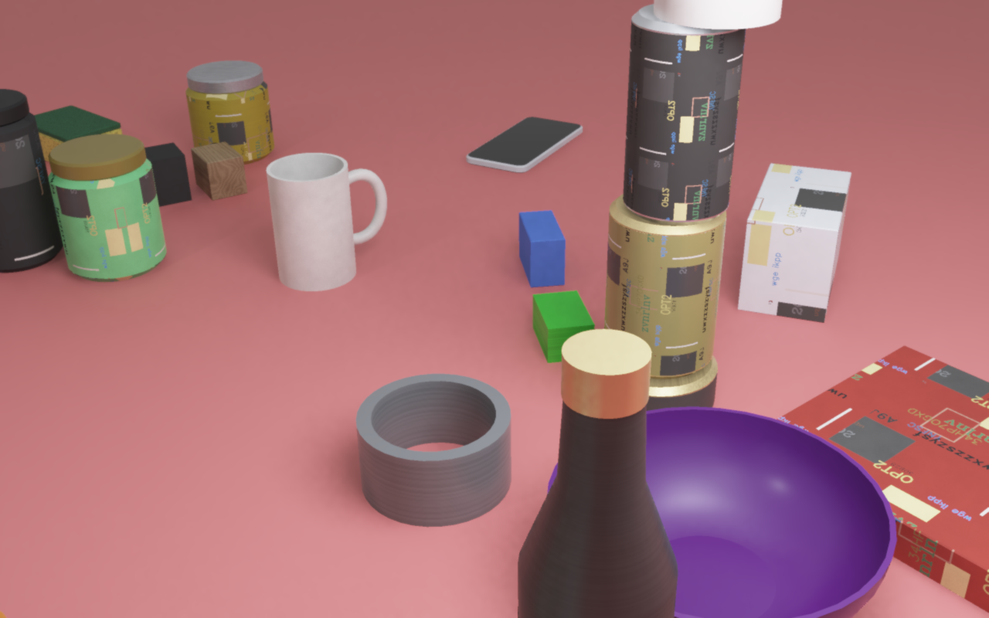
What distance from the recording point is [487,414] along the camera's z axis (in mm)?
679

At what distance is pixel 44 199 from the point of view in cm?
93.6

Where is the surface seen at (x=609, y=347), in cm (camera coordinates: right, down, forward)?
(3.9, 1.3, 36.5)

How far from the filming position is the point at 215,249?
979mm

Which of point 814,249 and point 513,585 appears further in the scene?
point 814,249

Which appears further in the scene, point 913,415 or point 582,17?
point 582,17

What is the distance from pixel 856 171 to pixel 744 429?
582 millimetres

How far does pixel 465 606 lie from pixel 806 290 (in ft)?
1.325

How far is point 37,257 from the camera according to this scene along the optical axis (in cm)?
94.3

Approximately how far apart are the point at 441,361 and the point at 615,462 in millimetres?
445

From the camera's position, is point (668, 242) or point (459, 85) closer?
point (668, 242)

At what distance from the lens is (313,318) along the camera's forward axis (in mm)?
864

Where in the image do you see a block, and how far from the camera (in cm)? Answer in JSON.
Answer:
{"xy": [219, 171], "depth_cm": 107.0}

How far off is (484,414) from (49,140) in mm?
713

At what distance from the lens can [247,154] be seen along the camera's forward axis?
1158 mm

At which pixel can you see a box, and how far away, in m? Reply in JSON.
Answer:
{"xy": [542, 249], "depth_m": 0.889}

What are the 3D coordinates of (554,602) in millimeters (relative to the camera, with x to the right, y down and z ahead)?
(21, 105, 386)

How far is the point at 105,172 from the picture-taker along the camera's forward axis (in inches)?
34.60

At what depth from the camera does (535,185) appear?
3.629 ft
